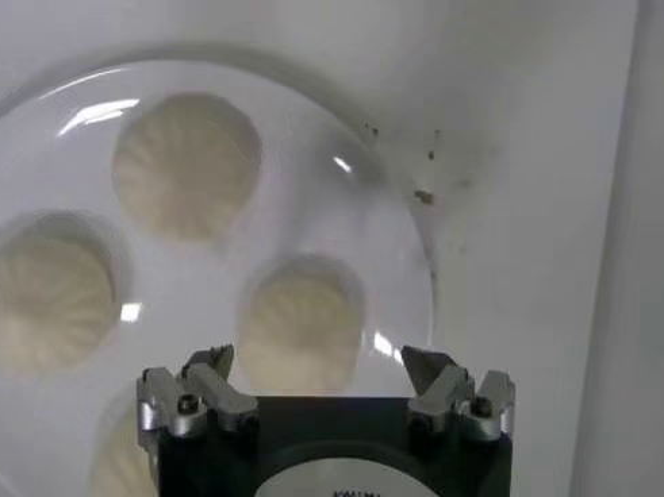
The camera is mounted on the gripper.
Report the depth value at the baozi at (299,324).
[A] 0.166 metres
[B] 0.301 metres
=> B
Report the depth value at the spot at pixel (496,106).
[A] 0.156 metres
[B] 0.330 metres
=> B
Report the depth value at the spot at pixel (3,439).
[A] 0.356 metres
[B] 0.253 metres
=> B
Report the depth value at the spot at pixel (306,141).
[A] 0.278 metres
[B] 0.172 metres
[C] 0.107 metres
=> A
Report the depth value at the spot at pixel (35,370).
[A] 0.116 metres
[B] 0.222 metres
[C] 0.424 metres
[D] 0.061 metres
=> B
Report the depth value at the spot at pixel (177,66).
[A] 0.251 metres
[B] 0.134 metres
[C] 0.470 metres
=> A
